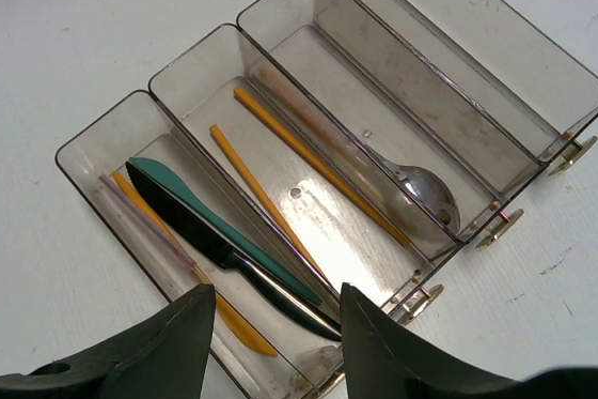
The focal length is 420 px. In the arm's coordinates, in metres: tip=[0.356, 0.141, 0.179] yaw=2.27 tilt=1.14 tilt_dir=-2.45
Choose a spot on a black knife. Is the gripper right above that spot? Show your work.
Black knife: pixel (273, 291)
Where the gripper would land: (283, 327)
Offset right in the image ≈ -0.007 m
Offset up in the image ≈ 0.026 m
Image right, in the arm's axes = (cos(yaw), sin(yaw)) = (cos(2.27), sin(2.27)) = (-0.644, 0.765)
Image up, in the arm's axes = (-sin(yaw), cos(yaw)) = (-0.765, -0.644)
Move = offset right × image right + offset up × image up = -0.007 × (-0.644, 0.765) + 0.026 × (-0.765, -0.644) = (-0.015, -0.022) m
New position = tip + move = (0.356, 0.141) + (-0.015, -0.022) = (0.341, 0.119) m
Length of the move = √((-0.015)² + (-0.022)²) = 0.027 m
Lined up (within 0.02 m)? 0.027 ≥ 0.02, so no
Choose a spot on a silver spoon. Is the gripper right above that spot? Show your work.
Silver spoon: pixel (427, 190)
Where the gripper would land: (283, 327)
Offset right in the image ≈ 0.112 m
Offset up in the image ≈ 0.106 m
Image right, in the arm's axes = (cos(yaw), sin(yaw)) = (cos(2.27), sin(2.27)) = (-0.644, 0.765)
Image up, in the arm's axes = (-sin(yaw), cos(yaw)) = (-0.765, -0.644)
Move = offset right × image right + offset up × image up = 0.112 × (-0.644, 0.765) + 0.106 × (-0.765, -0.644) = (-0.153, 0.017) m
New position = tip + move = (0.356, 0.141) + (-0.153, 0.017) = (0.203, 0.158) m
Length of the move = √((-0.153)² + 0.017²) = 0.154 m
Lined up (within 0.02 m)? 0.154 ≥ 0.02, so no
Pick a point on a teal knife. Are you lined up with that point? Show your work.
Teal knife: pixel (220, 227)
Where the gripper would land: (283, 327)
Offset right in the image ≈ -0.048 m
Offset up in the image ≈ 0.075 m
Image right, in the arm's axes = (cos(yaw), sin(yaw)) = (cos(2.27), sin(2.27)) = (-0.644, 0.765)
Image up, in the arm's axes = (-sin(yaw), cos(yaw)) = (-0.765, -0.644)
Move = offset right × image right + offset up × image up = -0.048 × (-0.644, 0.765) + 0.075 × (-0.765, -0.644) = (-0.026, -0.085) m
New position = tip + move = (0.356, 0.141) + (-0.026, -0.085) = (0.330, 0.056) m
Length of the move = √((-0.026)² + (-0.085)²) = 0.089 m
Lined up (within 0.02 m)? 0.089 ≥ 0.02, so no
